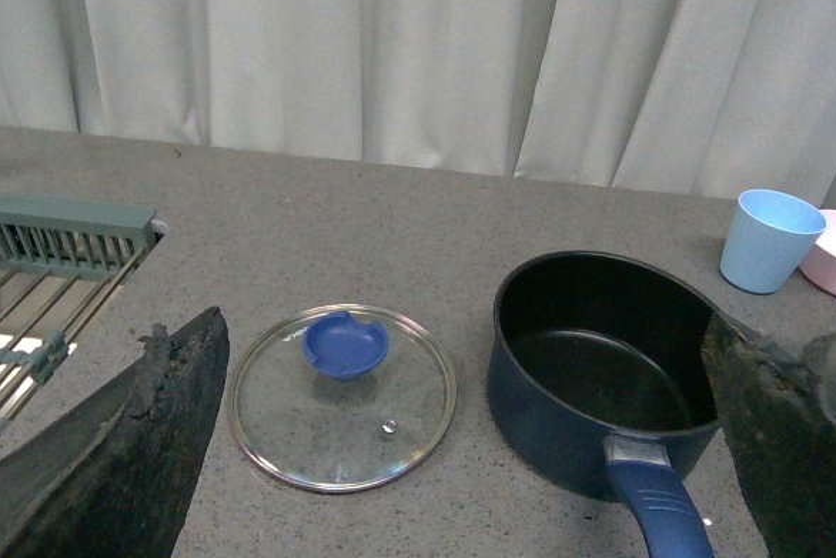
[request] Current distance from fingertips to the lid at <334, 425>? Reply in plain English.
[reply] The gap from the gripper tips to the lid at <334, 425> is around 32.9 cm.
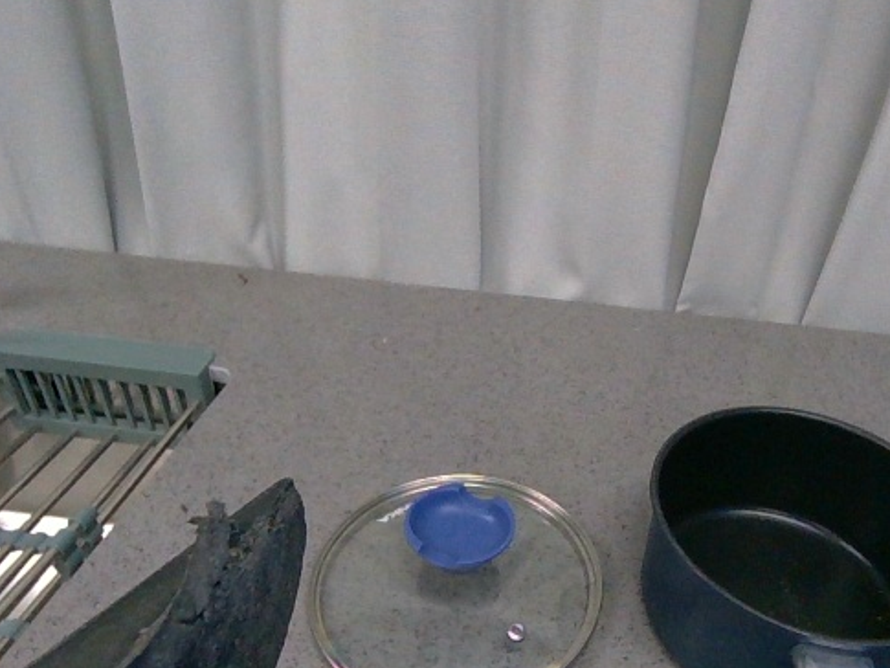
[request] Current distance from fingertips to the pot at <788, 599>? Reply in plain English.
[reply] The gap from the gripper tips to the pot at <788, 599> is around 37.4 cm.
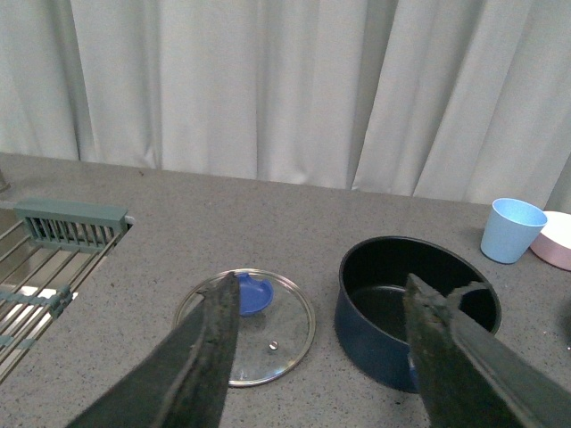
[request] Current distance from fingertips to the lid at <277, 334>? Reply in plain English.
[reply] The gap from the gripper tips to the lid at <277, 334> is around 33.6 cm.
